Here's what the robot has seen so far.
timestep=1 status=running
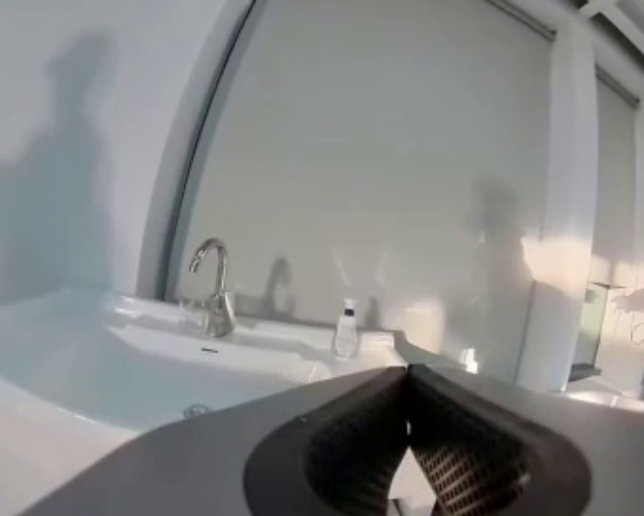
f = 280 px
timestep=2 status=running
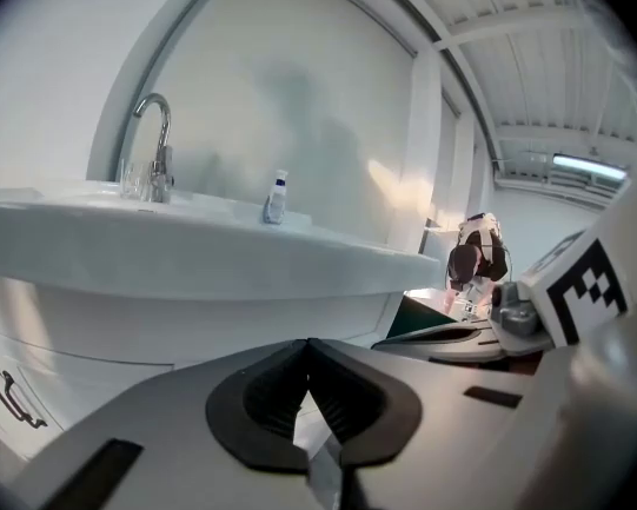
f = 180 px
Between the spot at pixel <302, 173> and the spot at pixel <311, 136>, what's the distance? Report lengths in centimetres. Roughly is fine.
20
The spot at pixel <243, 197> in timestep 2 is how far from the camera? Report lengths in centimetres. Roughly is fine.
67
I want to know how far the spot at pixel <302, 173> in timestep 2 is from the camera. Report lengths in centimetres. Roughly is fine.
78
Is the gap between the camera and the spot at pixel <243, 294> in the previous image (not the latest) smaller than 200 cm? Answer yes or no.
yes
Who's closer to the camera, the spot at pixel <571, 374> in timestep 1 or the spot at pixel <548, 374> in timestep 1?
spot at pixel <548, 374> in timestep 1
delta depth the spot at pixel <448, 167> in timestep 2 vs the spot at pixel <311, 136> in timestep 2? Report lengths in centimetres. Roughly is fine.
83
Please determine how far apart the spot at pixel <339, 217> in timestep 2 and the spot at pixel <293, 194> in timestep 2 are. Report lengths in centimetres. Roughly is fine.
30
